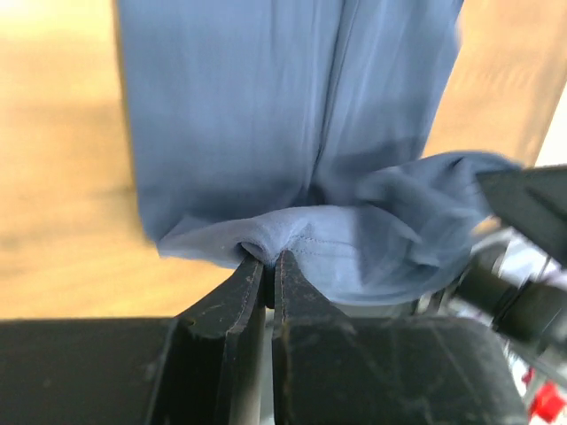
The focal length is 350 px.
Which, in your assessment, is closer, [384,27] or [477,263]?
[384,27]

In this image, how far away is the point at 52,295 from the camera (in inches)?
7.80

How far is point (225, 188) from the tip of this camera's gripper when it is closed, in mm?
86

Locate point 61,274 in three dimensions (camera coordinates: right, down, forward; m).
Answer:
(-0.128, 0.033, 0.196)

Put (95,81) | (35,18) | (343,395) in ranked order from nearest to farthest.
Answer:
(343,395)
(35,18)
(95,81)

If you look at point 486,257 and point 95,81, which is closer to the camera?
point 95,81

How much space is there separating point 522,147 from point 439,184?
0.329m

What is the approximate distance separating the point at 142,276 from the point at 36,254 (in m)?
0.060

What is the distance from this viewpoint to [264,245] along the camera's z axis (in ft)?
0.423

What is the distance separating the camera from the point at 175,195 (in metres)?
0.205

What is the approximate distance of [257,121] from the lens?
0.709 feet

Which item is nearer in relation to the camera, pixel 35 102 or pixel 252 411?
pixel 252 411

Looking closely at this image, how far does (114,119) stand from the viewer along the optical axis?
0.179 m

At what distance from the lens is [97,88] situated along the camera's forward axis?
16.9 centimetres

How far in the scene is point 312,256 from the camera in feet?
0.521

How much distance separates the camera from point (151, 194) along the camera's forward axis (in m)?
0.198

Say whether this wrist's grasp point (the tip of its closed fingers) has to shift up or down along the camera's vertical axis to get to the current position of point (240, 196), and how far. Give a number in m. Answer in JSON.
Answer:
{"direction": "up", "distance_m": 0.030}

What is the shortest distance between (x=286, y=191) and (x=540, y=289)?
0.334 m

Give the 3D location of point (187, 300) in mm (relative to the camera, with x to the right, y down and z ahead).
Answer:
(-71, 60, 251)

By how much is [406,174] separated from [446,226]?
3.6 cm

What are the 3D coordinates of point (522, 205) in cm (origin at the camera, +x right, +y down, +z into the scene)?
(13.7, -0.7, 19.8)

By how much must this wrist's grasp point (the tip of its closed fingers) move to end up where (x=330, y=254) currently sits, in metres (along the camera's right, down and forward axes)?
(0.027, 0.002, 0.018)

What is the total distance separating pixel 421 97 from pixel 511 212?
0.132 m

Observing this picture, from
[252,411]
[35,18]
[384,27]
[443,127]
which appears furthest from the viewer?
[443,127]

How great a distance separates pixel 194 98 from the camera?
0.624 feet

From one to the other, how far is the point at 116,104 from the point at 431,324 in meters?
0.188

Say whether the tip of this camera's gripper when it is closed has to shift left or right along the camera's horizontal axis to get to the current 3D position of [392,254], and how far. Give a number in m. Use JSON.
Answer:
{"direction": "right", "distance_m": 0.063}
